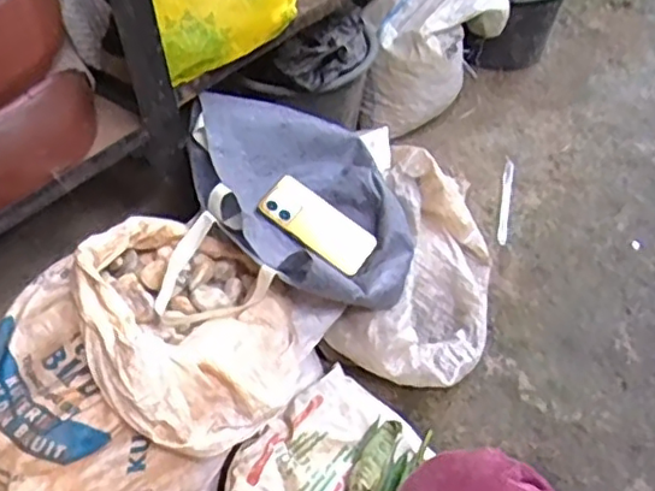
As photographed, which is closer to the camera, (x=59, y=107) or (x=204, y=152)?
(x=59, y=107)

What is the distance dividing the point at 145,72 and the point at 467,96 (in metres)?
0.717

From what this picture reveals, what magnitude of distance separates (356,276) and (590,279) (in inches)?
15.27

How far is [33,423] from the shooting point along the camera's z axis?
754mm

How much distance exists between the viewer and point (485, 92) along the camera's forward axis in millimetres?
1401

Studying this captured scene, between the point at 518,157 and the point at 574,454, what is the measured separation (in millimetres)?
581

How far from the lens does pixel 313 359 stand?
98.6cm

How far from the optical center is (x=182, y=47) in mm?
916

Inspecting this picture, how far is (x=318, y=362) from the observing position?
0.990m

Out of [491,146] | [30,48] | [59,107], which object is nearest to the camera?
[30,48]

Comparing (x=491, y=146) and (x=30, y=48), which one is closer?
(x=30, y=48)

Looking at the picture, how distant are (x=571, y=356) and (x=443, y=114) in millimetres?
559

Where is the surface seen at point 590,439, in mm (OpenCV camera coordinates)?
(344, 254, 926)

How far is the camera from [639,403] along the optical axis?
952 millimetres

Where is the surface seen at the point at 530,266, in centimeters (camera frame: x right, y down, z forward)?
(32.7, 3.4, 113.5)

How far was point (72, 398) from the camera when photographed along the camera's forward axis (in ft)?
2.481

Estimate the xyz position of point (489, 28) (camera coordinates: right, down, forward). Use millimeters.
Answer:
(307, -413, 1320)

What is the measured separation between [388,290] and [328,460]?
0.753ft

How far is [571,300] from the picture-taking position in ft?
3.538

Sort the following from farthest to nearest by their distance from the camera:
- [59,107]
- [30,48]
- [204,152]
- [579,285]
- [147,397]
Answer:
[579,285]
[204,152]
[59,107]
[30,48]
[147,397]

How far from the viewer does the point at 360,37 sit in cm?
121.1

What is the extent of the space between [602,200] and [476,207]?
0.212 metres

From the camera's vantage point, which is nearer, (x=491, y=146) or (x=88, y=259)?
(x=88, y=259)
